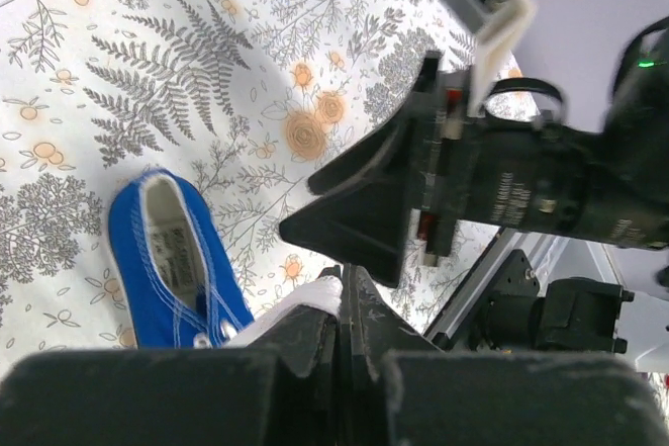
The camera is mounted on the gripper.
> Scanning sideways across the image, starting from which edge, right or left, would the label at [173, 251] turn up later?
Right
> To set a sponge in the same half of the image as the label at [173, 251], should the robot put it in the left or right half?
Left
